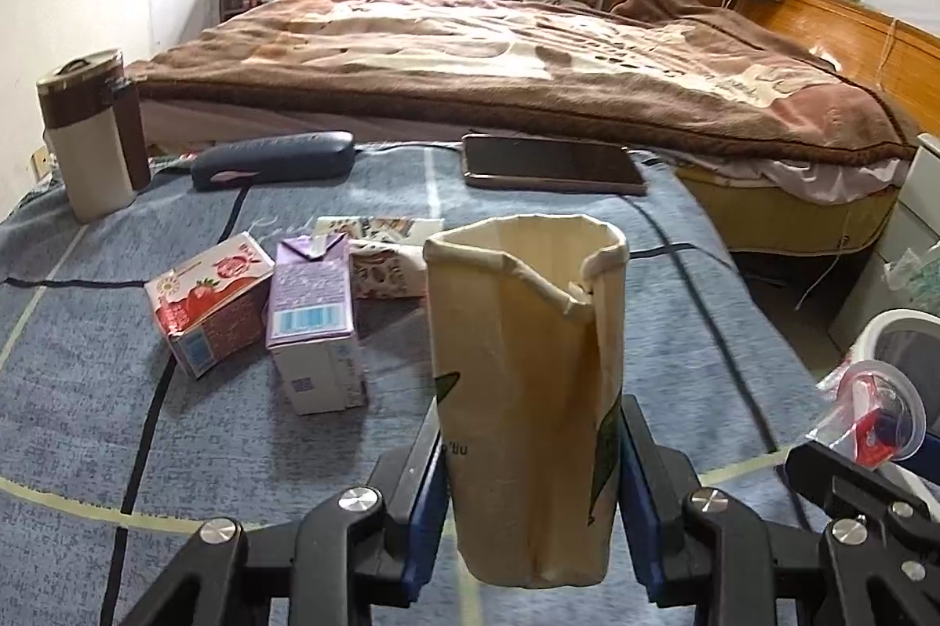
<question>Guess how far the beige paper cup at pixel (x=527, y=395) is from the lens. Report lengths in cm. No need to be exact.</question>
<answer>9</answer>
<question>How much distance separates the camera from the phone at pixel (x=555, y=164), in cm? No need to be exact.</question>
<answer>41</answer>
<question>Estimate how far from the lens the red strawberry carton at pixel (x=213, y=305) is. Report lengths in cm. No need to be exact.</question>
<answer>20</answer>
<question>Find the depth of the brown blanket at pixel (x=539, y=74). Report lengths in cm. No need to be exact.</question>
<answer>90</answer>
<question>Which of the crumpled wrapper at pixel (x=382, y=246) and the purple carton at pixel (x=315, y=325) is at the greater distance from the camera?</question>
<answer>crumpled wrapper</answer>
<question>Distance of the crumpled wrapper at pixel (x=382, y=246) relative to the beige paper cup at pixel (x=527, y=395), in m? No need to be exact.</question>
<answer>0.17</answer>
